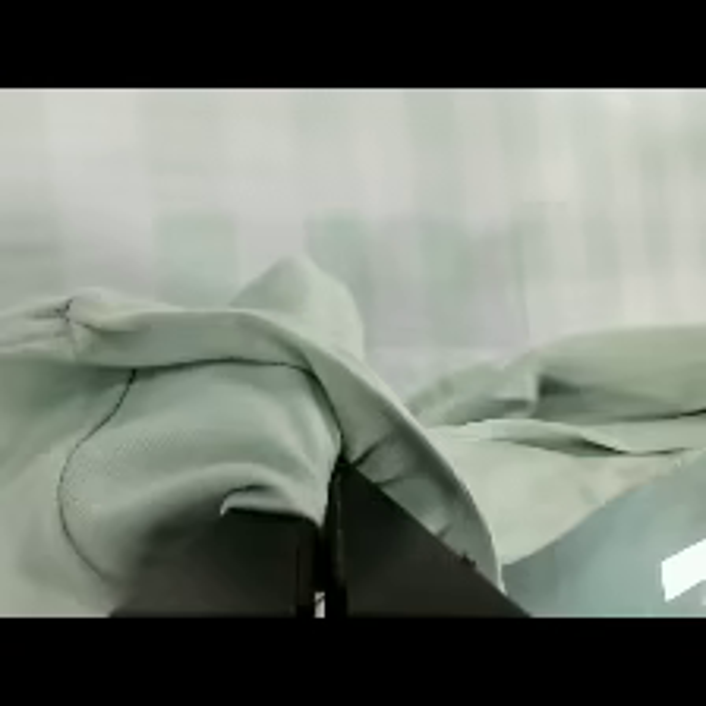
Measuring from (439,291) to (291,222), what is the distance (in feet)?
0.32

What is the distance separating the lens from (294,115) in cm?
35.4

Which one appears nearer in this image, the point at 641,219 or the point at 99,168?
the point at 99,168

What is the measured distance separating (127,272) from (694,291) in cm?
44.0

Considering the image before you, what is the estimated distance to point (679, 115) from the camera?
56.8cm

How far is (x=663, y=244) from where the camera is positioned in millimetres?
542

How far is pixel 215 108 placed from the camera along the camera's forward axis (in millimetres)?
329

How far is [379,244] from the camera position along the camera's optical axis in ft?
1.25

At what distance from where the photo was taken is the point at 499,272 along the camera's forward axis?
1.427 feet

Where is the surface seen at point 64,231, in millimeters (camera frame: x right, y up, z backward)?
(-100, 51, -286)

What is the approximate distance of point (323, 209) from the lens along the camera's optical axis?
0.36 m

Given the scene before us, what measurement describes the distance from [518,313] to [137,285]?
23.4 centimetres

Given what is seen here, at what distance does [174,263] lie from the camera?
1.027 ft

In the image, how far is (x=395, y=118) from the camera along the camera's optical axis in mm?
393

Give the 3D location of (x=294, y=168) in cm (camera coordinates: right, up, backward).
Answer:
(-1.6, 9.2, -35.3)

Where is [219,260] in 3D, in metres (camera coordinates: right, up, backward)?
(-0.047, 0.045, -0.326)

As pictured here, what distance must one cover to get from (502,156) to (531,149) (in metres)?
0.03

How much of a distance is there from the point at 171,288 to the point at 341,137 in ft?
0.40

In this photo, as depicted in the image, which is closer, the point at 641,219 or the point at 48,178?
the point at 48,178

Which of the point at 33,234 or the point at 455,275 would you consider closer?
the point at 33,234

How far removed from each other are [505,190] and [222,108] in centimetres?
18.7
